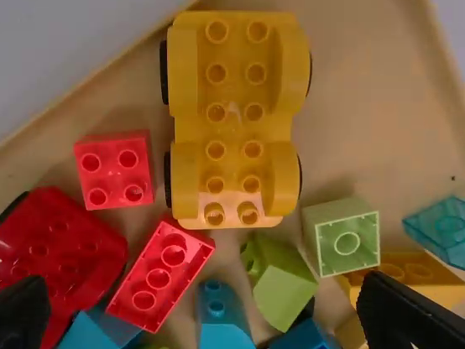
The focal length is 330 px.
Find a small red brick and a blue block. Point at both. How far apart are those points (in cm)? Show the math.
Small red brick: pixel (114, 170), depth ≈ 15.3 cm
Blue block: pixel (310, 346), depth ≈ 18.3 cm
Offset in the image plane ≈ 14.2 cm
Depth offset = 18.3 − 15.3 = 3.0 cm
Straight-line distance = √(offset in the image plane² + depth offset²) = √(14.2² + 3.0²) = 14.5 cm
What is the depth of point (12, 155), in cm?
16.6
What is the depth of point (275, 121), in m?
0.147
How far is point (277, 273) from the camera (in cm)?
15.8
